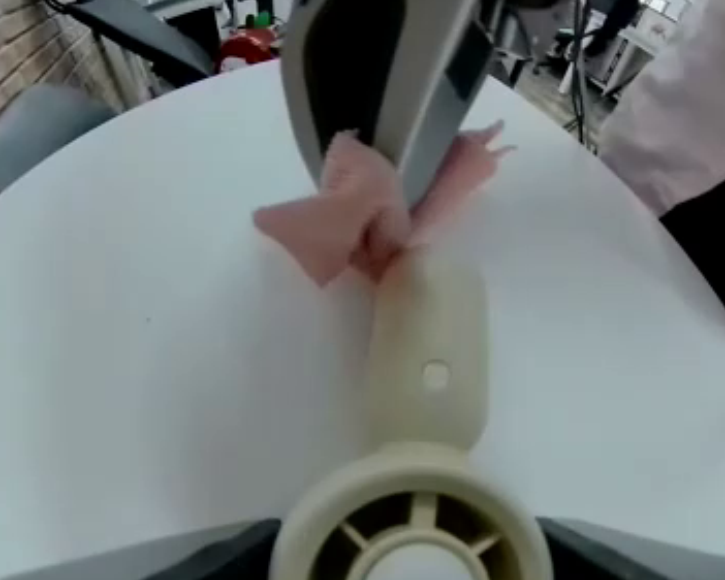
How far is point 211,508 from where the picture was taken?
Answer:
92 mm
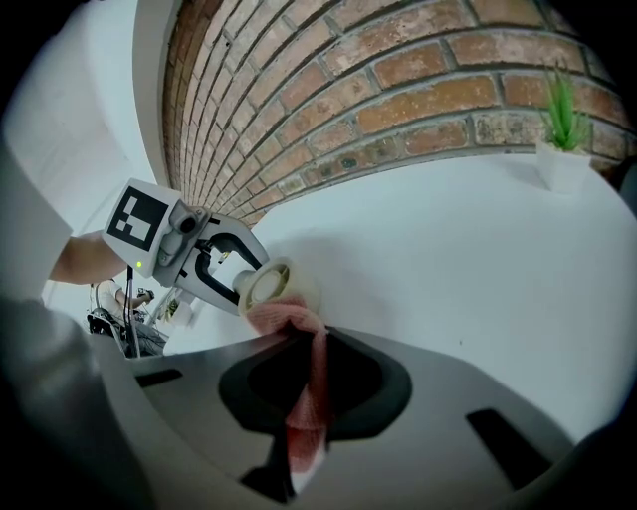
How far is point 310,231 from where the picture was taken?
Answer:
253 mm
